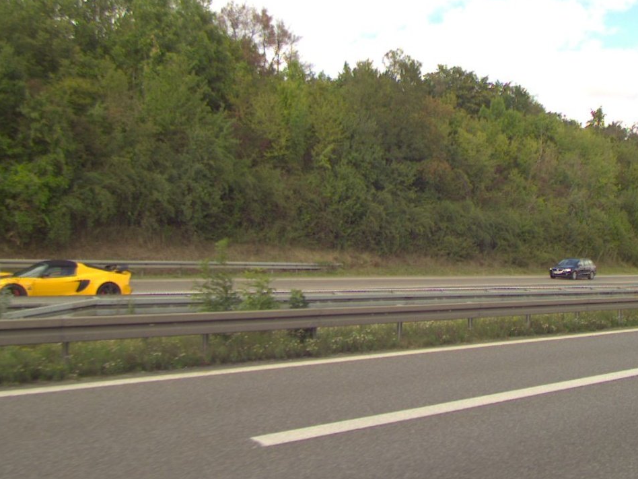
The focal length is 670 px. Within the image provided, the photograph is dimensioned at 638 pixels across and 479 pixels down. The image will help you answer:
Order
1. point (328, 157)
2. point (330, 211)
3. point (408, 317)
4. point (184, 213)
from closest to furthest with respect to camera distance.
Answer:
point (408, 317) < point (184, 213) < point (330, 211) < point (328, 157)

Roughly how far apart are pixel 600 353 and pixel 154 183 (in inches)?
1104

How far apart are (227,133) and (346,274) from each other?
13.1 meters

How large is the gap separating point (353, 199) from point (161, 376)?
35057mm

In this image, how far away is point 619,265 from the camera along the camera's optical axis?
67924 mm

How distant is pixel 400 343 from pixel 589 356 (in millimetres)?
3242

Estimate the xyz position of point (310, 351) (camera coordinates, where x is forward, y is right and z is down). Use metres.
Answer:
(10.86, -0.12, 1.75)

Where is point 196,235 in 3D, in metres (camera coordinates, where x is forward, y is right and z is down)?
(36.27, -6.46, -0.20)

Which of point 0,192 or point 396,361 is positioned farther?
point 0,192

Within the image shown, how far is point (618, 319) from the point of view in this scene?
16.9 meters

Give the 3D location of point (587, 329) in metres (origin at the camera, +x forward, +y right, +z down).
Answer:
(15.42, 6.39, 2.07)

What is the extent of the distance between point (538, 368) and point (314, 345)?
3.57 metres

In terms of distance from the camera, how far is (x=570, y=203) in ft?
225

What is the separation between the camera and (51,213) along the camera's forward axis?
3011 centimetres

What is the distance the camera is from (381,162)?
4698cm

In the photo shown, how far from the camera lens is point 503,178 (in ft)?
211

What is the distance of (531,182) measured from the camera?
69379 millimetres

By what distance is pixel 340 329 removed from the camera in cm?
1222

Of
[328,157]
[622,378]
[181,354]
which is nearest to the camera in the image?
[622,378]

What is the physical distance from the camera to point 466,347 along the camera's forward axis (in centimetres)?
1162

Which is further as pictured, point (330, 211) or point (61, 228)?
point (330, 211)

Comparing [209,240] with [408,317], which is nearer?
[408,317]

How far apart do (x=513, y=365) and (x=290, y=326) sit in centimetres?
348
